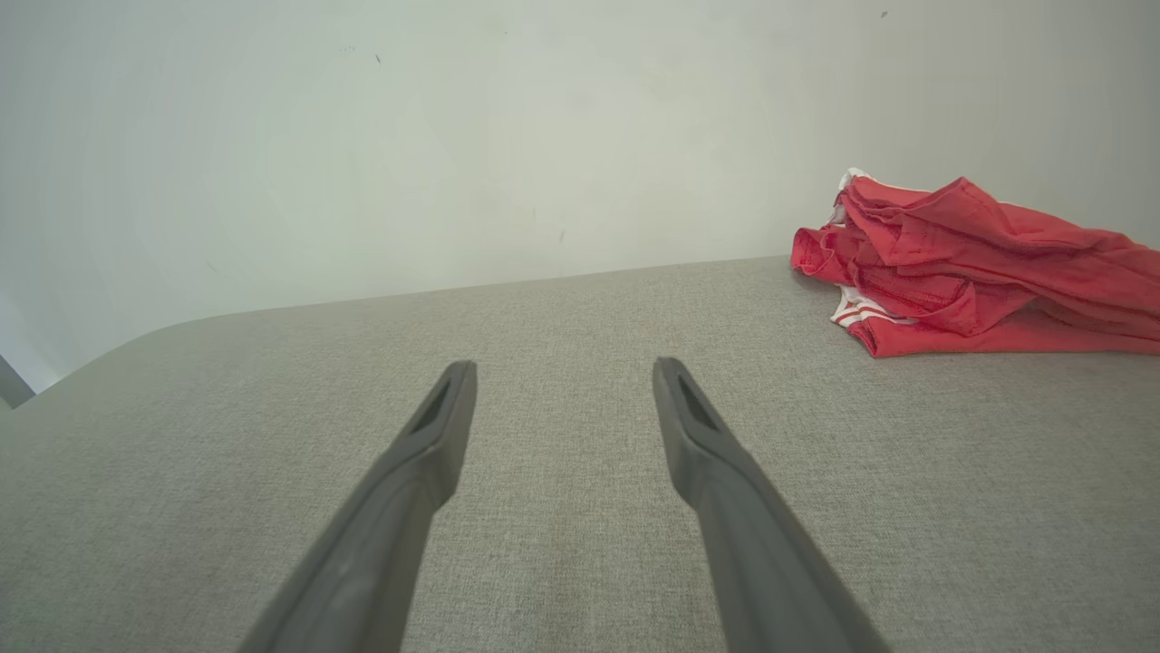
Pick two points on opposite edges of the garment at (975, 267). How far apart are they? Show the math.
True span ≈ 9.6 cm
Endpoints: (975, 185), (975, 352)
Apparent span = 352 - 185 = 167 px
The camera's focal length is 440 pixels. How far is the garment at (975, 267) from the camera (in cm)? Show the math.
Depth = focal length · true span / apparent span = 440 · 9.6 / 167 = 25.3 cm
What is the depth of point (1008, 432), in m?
0.21
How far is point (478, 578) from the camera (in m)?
0.19
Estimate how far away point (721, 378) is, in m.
0.28
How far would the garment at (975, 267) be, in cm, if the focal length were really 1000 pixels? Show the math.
Depth = focal length · true span / apparent span = 1000 · 9.6 / 167 = 57.5 cm
